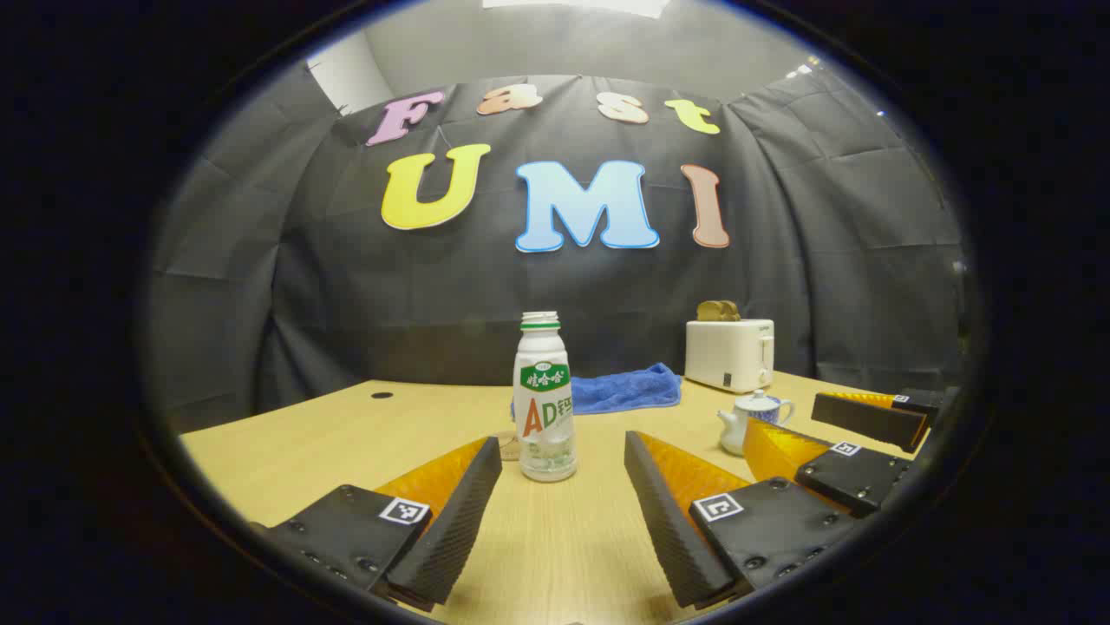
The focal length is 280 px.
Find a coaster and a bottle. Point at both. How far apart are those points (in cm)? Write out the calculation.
Coaster: at (510, 445), depth ≈ 35.9 cm
Bottle: at (544, 401), depth ≈ 25.2 cm
Difference in the image plane ≈ 13.1 cm
Depth difference = 35.9 − 25.2 = 10.7 cm
Straight-line distance = √(difference in the image plane² + depth difference²) = √(13.1² + 10.7²) = 16.9 cm
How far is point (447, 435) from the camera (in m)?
0.39
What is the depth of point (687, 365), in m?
0.70
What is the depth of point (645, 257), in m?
0.70
